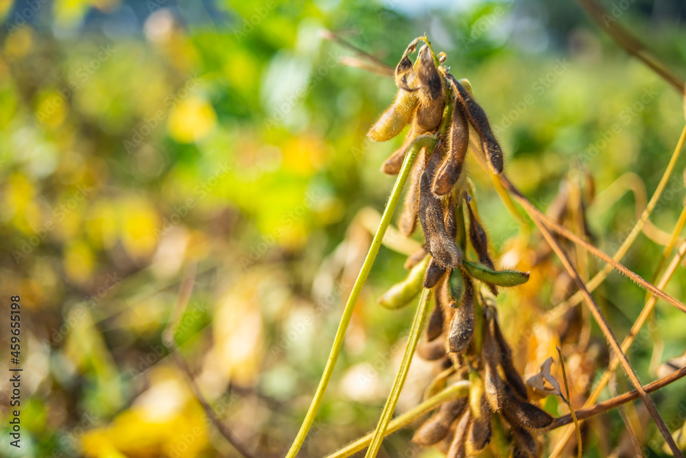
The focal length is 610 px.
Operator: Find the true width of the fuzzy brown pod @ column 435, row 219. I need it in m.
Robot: 0.009 m
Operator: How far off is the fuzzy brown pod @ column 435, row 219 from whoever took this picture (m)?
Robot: 0.255 m
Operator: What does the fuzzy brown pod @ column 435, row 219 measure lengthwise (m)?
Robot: 0.049 m
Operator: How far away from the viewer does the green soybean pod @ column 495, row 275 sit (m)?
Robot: 0.253 m
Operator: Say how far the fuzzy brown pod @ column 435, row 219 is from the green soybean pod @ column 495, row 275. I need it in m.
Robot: 0.034 m
